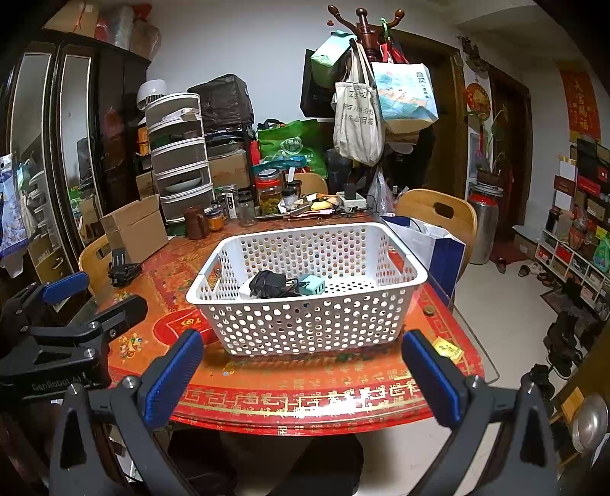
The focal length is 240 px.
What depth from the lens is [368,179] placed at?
1.153 metres

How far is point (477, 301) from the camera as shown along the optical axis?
4.491 ft

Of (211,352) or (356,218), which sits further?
(356,218)

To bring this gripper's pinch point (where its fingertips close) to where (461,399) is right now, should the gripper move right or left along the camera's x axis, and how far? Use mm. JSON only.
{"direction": "right", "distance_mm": 55}

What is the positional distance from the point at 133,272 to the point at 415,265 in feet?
2.444

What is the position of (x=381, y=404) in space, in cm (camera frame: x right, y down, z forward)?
(10.0, 18.1, 24.8)

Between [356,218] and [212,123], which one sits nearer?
[356,218]

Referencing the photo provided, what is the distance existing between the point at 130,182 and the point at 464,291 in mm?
2527

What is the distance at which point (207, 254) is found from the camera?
27.85 inches

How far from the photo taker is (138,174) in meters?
1.212

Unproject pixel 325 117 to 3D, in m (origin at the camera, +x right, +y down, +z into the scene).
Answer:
(0.123, -0.794, 1.110)

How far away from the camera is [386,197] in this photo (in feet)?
3.491

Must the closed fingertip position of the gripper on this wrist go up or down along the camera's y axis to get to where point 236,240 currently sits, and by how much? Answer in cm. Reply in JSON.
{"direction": "up", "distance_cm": 8.0}

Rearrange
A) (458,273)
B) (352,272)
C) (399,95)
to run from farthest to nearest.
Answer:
(399,95) > (458,273) > (352,272)

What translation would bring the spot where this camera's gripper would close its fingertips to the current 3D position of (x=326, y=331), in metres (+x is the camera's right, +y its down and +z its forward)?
(0.029, 0.054, 0.167)

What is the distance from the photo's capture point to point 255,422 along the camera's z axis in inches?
9.63

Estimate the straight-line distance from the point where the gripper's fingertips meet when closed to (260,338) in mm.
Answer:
195

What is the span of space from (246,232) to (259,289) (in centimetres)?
47.2

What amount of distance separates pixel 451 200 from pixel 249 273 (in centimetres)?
72.8

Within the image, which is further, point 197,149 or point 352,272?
point 197,149

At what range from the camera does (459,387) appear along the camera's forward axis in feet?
0.207

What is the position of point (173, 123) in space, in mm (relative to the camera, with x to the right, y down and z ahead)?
(-498, -534, 683)

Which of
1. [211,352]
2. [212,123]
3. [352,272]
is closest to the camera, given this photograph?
[211,352]

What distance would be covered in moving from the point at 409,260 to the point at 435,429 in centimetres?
89.7

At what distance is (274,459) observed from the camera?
2.080 feet

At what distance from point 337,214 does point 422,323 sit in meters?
0.617

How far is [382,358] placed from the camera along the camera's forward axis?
313mm
